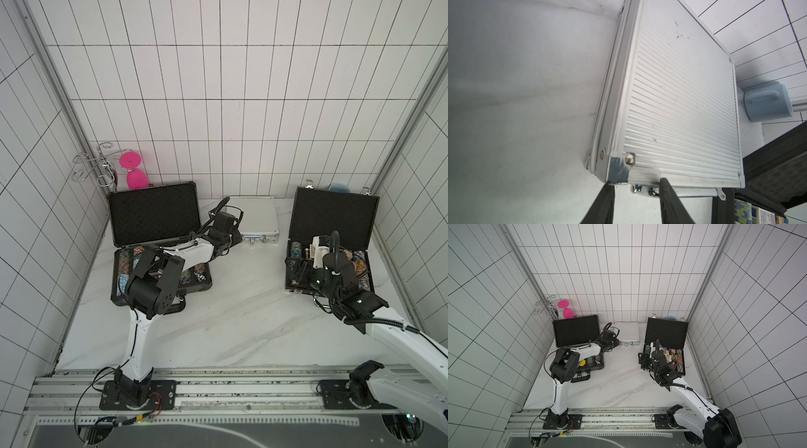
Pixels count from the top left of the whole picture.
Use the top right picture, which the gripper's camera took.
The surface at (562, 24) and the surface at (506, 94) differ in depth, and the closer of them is the surface at (506, 94).
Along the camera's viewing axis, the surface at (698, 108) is 0.137 meters out.
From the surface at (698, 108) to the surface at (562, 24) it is 0.167 meters.
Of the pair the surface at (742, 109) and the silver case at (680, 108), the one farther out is the surface at (742, 109).
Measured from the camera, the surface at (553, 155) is 0.109 meters away.
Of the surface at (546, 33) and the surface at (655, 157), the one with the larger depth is the surface at (546, 33).
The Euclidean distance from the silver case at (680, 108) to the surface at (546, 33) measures 0.146 meters.
